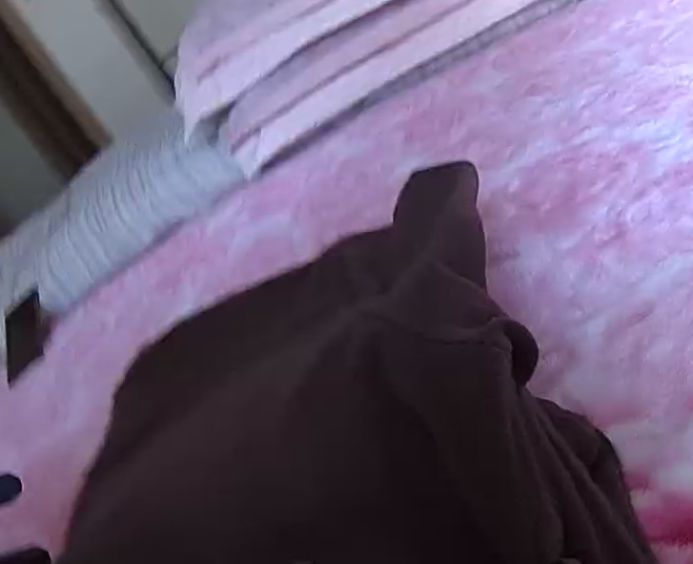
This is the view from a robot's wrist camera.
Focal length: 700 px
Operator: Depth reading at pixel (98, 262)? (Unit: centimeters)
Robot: The depth is 99.1 cm.
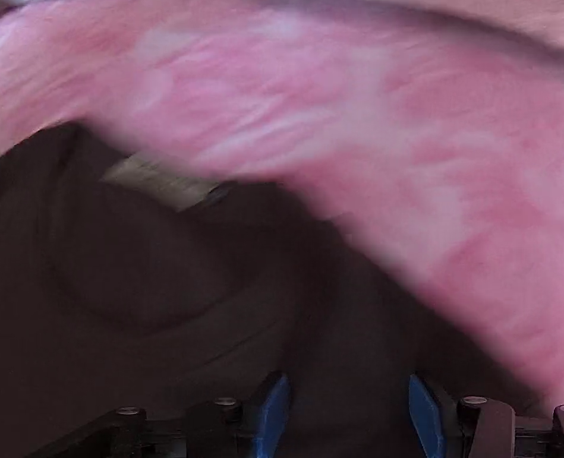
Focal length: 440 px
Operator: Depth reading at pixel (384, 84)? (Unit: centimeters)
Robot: The depth is 25.5 cm.
